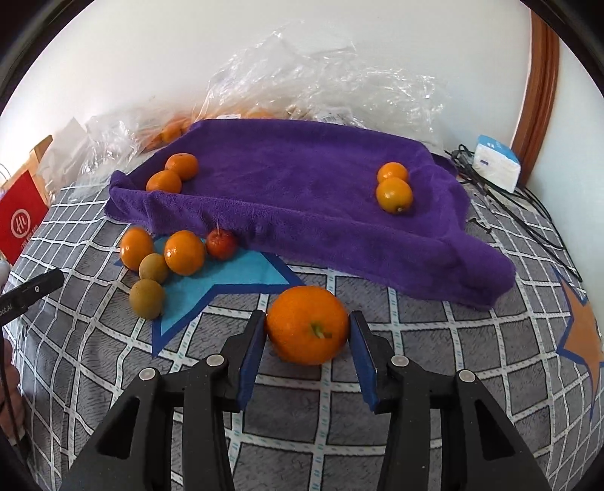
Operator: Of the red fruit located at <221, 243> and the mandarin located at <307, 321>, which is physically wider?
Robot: The mandarin.
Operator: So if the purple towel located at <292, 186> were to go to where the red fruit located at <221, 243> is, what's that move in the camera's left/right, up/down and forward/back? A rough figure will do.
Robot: 47 millimetres to the left, 59 millimetres down and 65 millimetres back.
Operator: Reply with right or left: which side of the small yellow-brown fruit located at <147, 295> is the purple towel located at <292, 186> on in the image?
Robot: Right.
